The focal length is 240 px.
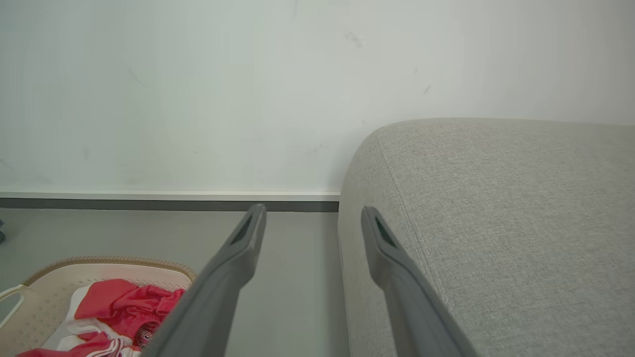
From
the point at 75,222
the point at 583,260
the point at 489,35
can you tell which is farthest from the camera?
the point at 75,222

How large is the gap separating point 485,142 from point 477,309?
0.710 ft

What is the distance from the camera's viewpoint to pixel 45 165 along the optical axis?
0.586 metres

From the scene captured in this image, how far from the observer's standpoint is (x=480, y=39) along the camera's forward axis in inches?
16.61

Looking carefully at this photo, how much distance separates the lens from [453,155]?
27.9 centimetres

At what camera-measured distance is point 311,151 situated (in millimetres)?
572

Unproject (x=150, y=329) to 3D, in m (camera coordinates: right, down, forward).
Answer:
(-0.261, 0.207, 0.368)

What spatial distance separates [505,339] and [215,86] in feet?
1.816

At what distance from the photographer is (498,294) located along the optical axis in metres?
0.162

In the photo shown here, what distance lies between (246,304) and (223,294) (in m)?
0.475

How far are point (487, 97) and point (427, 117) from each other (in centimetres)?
12.3

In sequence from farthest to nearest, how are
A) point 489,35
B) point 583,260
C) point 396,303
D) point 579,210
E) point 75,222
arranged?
1. point 75,222
2. point 489,35
3. point 579,210
4. point 583,260
5. point 396,303

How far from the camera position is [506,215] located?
0.665 feet

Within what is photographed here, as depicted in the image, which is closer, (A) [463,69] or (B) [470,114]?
(A) [463,69]

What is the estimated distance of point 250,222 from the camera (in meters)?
0.095

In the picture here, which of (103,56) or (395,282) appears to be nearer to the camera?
(395,282)

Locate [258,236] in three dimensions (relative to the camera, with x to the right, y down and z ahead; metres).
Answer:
(-0.023, 0.015, 0.095)

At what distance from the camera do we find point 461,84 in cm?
47.3

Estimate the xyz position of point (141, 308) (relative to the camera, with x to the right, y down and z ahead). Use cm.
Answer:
(-28.1, 17.7, 37.7)

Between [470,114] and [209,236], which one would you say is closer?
[470,114]

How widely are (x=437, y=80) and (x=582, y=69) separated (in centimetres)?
29.3

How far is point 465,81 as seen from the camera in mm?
470

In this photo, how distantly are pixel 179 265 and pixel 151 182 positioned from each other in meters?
0.360
